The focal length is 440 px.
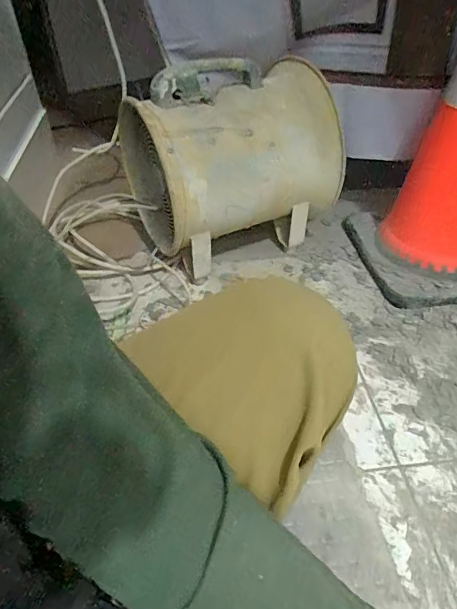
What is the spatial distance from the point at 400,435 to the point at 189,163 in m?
0.592

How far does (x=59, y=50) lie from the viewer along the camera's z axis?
1108mm

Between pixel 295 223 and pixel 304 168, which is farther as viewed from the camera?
pixel 295 223

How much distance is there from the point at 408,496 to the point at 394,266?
1.707 ft

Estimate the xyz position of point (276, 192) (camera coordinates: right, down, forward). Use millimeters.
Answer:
(96, -222, 872)

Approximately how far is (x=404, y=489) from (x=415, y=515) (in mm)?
39

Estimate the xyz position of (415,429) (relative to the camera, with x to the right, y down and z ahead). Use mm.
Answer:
(315, 211, 743)

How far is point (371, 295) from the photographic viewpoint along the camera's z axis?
39.13 inches

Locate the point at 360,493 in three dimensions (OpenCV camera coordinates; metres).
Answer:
(0.198, 0.283, 0.660)

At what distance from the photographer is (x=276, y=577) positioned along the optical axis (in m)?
0.271

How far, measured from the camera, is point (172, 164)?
2.531 ft

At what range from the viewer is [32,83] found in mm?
1216

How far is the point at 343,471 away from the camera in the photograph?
0.686m

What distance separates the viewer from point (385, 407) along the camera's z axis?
0.778 metres

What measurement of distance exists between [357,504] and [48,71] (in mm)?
1247

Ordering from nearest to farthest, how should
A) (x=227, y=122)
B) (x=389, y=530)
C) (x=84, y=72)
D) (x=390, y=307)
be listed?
(x=389, y=530), (x=227, y=122), (x=390, y=307), (x=84, y=72)

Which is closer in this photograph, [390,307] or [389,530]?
[389,530]

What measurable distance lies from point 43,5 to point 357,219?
3.122ft

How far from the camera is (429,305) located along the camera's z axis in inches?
37.22

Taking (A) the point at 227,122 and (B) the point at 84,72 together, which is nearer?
(A) the point at 227,122

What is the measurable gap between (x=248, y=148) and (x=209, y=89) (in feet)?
0.418

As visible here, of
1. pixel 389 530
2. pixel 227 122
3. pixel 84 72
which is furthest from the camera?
pixel 84 72

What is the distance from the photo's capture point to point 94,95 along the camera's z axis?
111.8 centimetres
